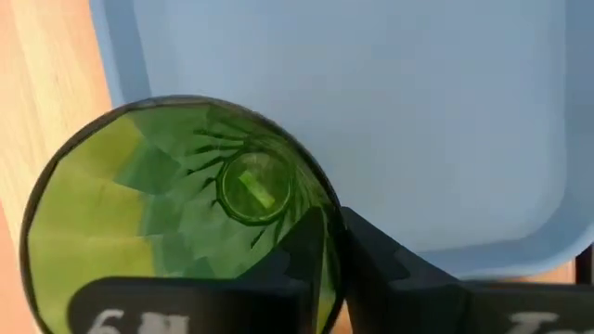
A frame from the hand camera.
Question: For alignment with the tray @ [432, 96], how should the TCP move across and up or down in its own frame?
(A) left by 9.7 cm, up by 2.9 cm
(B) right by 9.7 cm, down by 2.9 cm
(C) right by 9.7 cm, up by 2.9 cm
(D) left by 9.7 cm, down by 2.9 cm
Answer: C

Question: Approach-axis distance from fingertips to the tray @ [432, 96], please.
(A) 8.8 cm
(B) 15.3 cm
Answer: B

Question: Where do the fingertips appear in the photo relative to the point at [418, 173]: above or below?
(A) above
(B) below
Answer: B

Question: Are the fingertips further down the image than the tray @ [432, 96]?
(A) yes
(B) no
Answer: A

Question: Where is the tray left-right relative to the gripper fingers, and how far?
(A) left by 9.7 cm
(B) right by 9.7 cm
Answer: B

